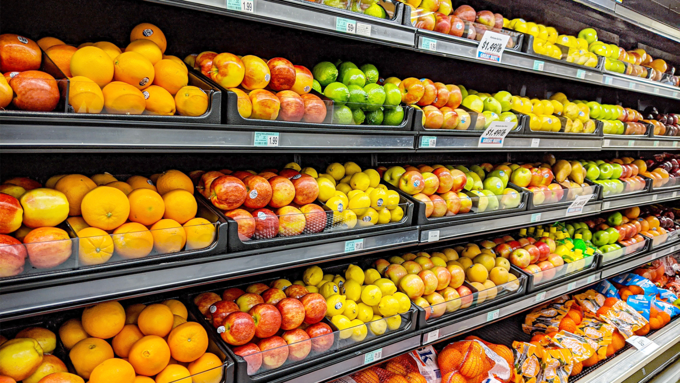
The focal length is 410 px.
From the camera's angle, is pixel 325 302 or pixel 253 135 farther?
pixel 325 302

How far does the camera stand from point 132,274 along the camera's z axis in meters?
1.05

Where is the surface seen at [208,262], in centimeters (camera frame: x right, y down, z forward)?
(-38, 21, 118)

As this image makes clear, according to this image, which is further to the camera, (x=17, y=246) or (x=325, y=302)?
(x=325, y=302)

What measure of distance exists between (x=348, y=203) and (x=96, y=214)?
34.3 inches

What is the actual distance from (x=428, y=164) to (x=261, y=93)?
1.21 meters

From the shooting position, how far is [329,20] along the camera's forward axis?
1331 mm

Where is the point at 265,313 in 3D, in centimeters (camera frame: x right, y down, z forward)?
(-24, 40, 134)

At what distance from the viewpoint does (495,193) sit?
2162 millimetres

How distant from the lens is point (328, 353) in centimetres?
144

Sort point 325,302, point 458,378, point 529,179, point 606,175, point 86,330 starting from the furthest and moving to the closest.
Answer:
1. point 606,175
2. point 529,179
3. point 458,378
4. point 325,302
5. point 86,330

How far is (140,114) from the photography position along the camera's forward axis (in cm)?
107

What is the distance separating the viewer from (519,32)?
2049 millimetres

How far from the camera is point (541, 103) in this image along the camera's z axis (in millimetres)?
2430

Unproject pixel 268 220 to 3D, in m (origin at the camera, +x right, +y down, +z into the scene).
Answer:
(-0.23, 0.09, 1.32)

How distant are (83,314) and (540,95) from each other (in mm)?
2836

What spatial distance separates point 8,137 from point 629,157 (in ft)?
14.0

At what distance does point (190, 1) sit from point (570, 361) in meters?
2.42

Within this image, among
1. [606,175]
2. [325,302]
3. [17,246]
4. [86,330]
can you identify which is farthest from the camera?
[606,175]

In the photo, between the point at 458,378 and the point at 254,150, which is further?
the point at 458,378

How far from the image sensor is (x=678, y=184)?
3.39 metres

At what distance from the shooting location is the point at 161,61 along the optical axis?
120 cm

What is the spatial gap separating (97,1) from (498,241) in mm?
2265
